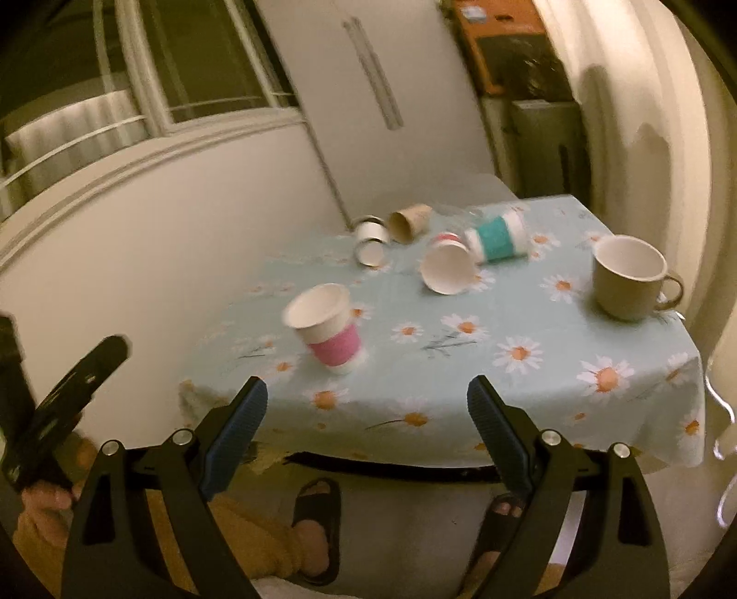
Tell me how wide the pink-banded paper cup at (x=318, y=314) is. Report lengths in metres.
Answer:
0.061 m.
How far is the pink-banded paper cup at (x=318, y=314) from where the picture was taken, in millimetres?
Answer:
302 mm.
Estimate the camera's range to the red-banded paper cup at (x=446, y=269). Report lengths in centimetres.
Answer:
36.5 cm.
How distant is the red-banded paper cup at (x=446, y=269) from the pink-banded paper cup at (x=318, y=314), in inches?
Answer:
7.1 in.
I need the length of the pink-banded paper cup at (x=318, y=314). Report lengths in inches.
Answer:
4.1 in.
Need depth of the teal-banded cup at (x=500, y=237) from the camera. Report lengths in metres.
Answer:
0.365 m.
